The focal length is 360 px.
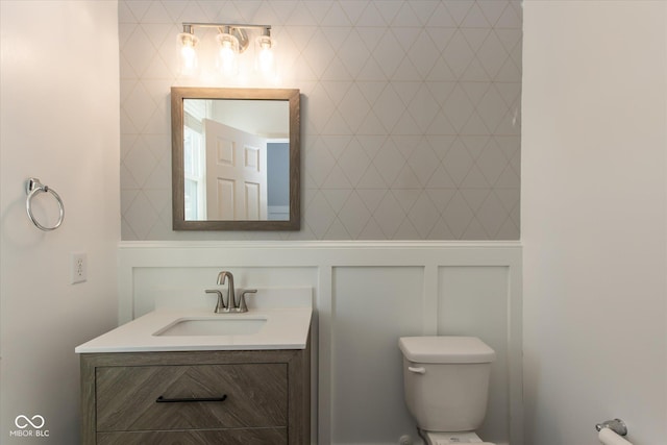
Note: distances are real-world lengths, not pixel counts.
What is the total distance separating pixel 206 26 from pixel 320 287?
1270 millimetres

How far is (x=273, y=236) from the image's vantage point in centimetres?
168

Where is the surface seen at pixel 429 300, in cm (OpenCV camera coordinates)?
(45, 36, 169)

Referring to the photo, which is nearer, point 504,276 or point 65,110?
point 65,110

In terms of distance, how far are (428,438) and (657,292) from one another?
960 mm

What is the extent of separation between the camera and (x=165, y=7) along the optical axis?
163cm

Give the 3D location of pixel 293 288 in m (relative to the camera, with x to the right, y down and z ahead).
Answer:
(-0.18, 0.30, 1.66)

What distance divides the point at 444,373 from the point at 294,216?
909mm

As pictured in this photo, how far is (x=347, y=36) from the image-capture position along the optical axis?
5.47ft

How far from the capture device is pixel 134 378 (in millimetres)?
1119

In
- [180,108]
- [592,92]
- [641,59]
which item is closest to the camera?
[641,59]

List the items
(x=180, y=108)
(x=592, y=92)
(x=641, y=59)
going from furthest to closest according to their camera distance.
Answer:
(x=180, y=108), (x=592, y=92), (x=641, y=59)

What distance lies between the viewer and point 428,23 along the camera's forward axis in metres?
1.68

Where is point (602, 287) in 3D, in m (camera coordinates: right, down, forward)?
(0.91, 0.22, 1.23)

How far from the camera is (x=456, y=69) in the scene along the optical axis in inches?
66.3

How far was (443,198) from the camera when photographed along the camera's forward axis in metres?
1.70

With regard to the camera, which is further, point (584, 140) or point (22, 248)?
point (584, 140)

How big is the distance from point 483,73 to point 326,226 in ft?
3.33

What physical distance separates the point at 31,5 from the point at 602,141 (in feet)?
6.28

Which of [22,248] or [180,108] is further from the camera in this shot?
[180,108]

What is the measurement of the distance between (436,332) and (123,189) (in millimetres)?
1575

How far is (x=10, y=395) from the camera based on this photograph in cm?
107

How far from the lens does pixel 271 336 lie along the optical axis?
1.23 m
